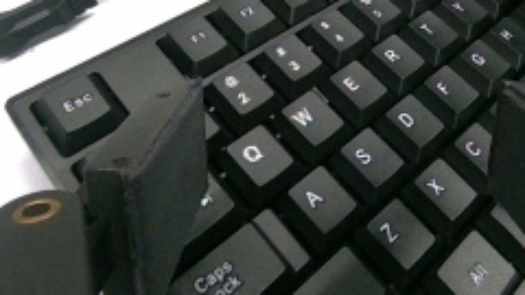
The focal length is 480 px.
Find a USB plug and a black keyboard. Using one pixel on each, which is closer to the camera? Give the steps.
USB plug: at (16, 27), depth ≈ 15.0 cm
Black keyboard: at (355, 248), depth ≈ 12.0 cm
Depths: 12.0 < 15.0
Answer: black keyboard
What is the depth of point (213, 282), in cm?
10.5
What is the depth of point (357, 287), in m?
0.111
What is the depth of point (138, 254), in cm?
6.6
